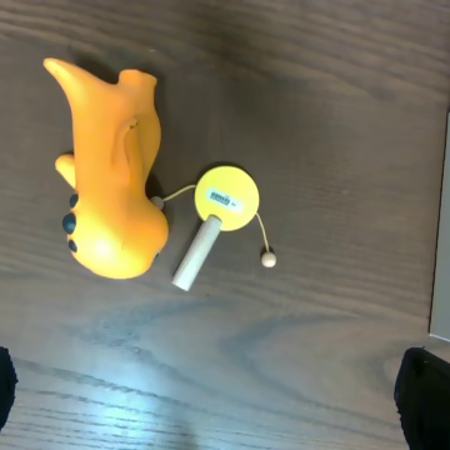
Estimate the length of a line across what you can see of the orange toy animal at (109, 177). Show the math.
Real size ≈ 13.0 cm
Endpoints: (100, 80), (120, 278)
Apparent size = √((120 - 100)² + (278 - 80)²) = 199 px
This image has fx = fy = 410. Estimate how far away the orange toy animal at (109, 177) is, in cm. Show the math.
Depth = focal length · real size / apparent size = 410 · 13.0 / 199 = 26.8 cm
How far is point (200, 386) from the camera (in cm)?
31.3
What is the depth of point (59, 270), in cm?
31.2
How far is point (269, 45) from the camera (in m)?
0.333
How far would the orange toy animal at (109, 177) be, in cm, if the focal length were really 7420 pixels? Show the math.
Depth = focal length · real size / apparent size = 7420 · 13.0 / 199 = 484.7 cm
